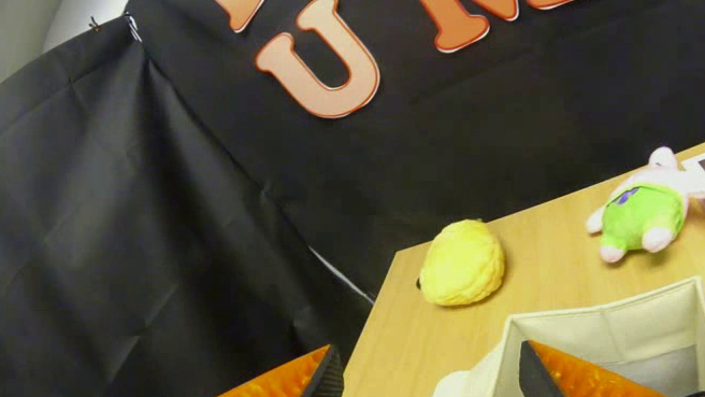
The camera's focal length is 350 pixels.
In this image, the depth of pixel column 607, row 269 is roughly 16.1 in.
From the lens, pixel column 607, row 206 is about 16.2 in away.
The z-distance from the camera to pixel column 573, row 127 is 23.8 in.
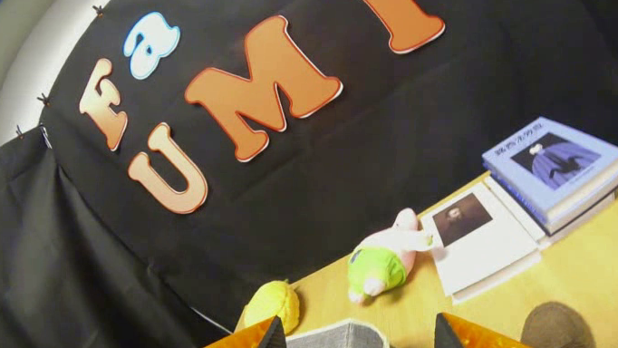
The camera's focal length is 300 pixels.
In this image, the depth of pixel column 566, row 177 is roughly 11.8 in.
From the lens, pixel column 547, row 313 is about 8.1 in away.
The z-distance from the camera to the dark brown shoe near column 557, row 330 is 6.9 in.
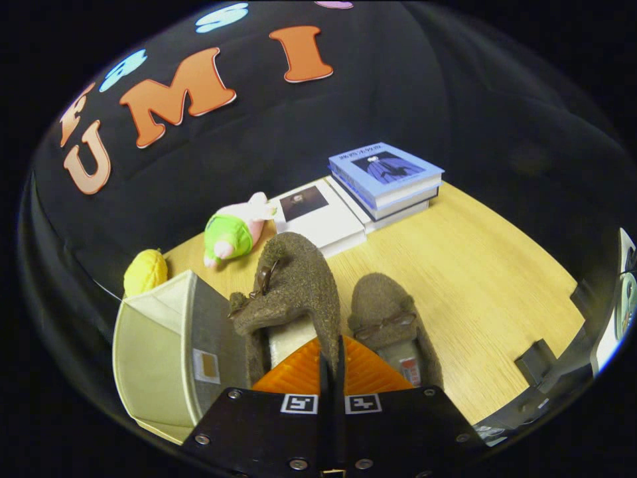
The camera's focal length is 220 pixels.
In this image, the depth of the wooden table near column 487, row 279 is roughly 10.6 in.
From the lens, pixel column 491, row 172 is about 24.6 in away.
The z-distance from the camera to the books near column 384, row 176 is 15.2 in.
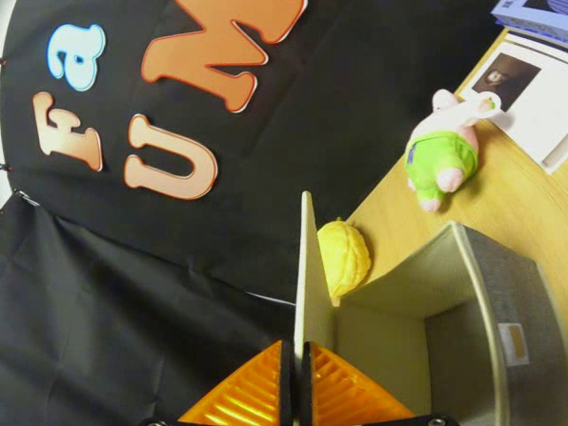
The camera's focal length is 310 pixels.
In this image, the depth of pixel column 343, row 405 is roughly 3.4 in.
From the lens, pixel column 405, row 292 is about 12.9 in away.
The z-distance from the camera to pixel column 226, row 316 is 43.1 in.
